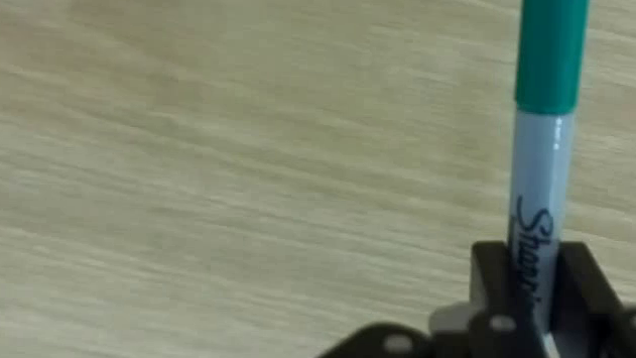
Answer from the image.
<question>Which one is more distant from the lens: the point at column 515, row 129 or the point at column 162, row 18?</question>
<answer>point at column 162, row 18</answer>
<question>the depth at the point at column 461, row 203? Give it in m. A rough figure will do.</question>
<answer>0.26</answer>
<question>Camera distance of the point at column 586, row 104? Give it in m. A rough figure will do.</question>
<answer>0.24</answer>
